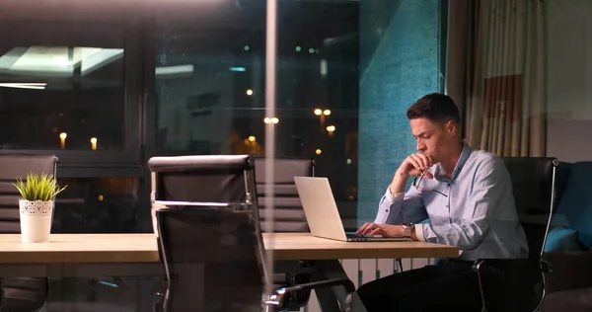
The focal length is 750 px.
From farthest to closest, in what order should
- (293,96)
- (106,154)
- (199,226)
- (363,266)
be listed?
(106,154) > (293,96) > (363,266) > (199,226)

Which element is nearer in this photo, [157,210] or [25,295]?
[157,210]

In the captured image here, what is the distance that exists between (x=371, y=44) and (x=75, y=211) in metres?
2.34

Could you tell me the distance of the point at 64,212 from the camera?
5.18m

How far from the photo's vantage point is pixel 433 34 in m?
4.10

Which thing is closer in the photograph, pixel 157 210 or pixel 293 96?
pixel 157 210

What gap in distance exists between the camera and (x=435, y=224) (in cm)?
329

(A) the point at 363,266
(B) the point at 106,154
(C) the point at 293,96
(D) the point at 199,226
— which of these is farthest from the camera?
(B) the point at 106,154

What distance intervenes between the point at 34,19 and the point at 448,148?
3267 mm

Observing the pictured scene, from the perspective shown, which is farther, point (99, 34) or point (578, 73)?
point (99, 34)

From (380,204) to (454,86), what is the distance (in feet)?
2.69

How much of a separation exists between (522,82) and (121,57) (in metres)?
2.90

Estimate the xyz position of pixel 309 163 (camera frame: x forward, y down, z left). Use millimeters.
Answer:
(3814, 37, -67)

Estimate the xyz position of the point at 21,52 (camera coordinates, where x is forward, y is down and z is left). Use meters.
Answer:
(5.26, -0.72, 1.92)

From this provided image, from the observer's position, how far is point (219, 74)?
5.12m

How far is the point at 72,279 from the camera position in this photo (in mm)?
3180

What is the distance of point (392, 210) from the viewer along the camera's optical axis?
3.43 m

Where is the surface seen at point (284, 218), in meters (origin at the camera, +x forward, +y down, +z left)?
(3.83, 0.32, 0.06)

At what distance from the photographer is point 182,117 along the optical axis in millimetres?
5180

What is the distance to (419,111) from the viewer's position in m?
3.58

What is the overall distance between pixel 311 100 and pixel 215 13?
4.29ft

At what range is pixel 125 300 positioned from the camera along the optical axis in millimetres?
4051

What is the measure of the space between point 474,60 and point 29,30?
3.13 meters
